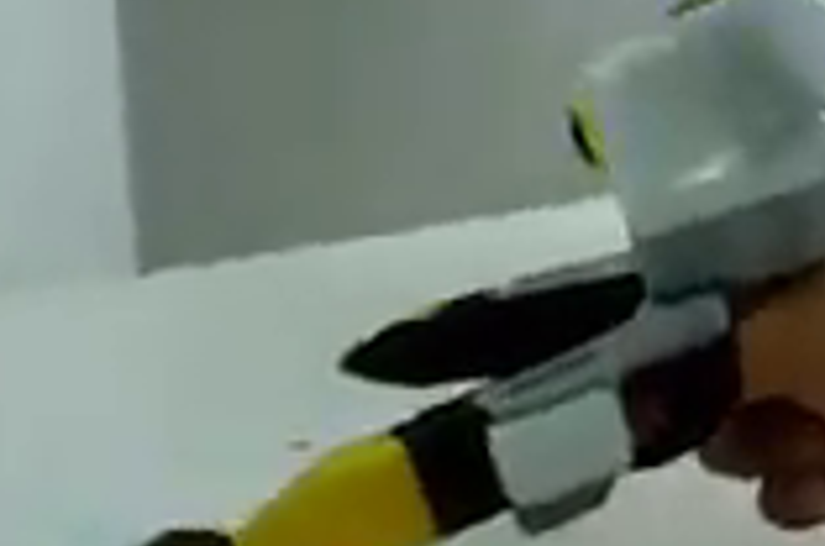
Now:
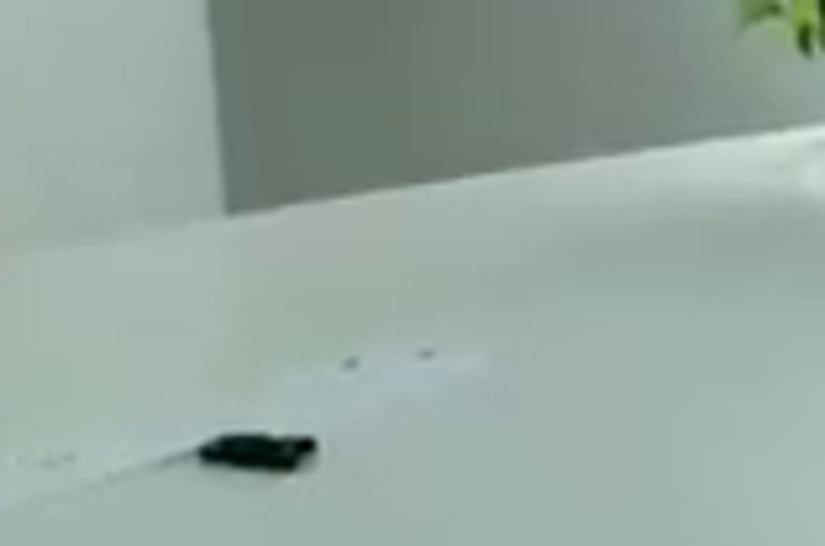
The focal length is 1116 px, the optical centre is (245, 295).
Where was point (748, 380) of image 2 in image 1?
hidden
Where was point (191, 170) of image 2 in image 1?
[105, 224]
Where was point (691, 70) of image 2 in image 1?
hidden
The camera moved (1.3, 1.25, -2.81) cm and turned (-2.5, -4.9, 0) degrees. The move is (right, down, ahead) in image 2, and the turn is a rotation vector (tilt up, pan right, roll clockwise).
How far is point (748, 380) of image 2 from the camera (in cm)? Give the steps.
Match in image 1: hidden, so can't triangulate
Depth by eye ~ 42.5 cm
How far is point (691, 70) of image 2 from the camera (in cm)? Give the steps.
Match in image 1: hidden, so can't triangulate
Depth by eye ~ 231.8 cm
